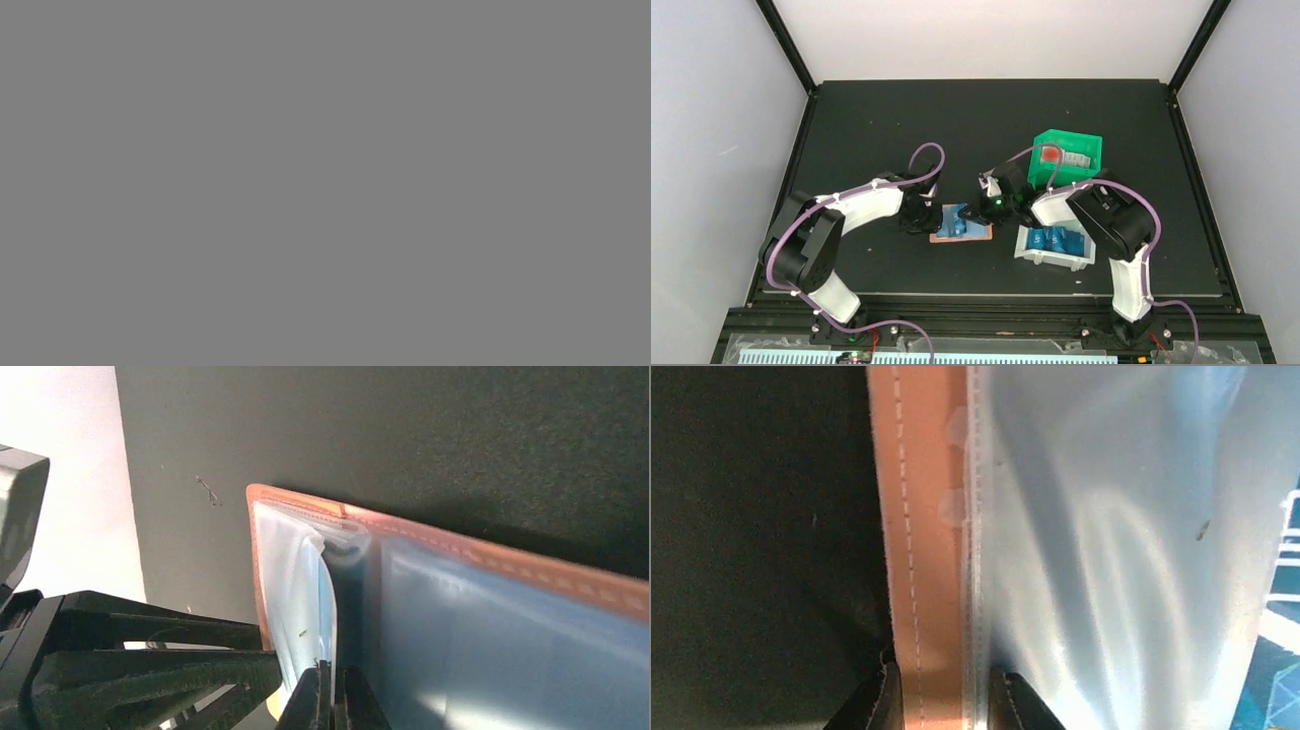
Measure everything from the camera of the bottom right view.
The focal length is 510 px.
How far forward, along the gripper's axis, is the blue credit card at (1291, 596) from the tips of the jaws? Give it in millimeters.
Roughly 7 millimeters.

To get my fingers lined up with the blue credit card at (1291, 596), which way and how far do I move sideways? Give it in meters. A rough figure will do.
Just about 0.06 meters to the right.

